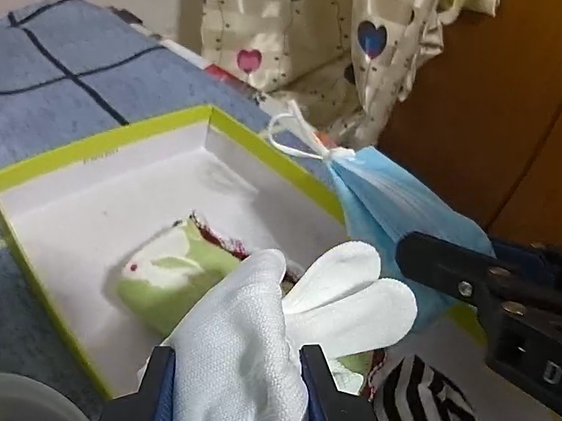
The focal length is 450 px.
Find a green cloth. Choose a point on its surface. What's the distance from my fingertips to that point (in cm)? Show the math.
Where the fingertips would meet: at (232, 360), depth ≈ 13.1 cm
Green cloth: at (169, 280), depth ≈ 17.5 cm
Forward = object depth - fingertip depth = 17.5 - 13.1 = 4.4 cm
Right of the fingertips ≈ -2.4 cm
Down from the fingertips ≈ -2.0 cm
Total distance = sqrt(forward^2 + right^2 + down^2) = sqrt(4.4^2 + (-2.4)^2 + (-2.0)^2) = 5.4 cm
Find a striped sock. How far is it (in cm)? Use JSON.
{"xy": [433, 419], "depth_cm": 15.0}
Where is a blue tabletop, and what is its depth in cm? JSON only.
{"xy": [30, 60], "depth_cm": 36.6}
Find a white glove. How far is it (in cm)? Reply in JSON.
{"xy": [242, 375], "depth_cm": 9.9}
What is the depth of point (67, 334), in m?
0.160
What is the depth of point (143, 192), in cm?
25.8
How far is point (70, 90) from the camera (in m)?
0.333
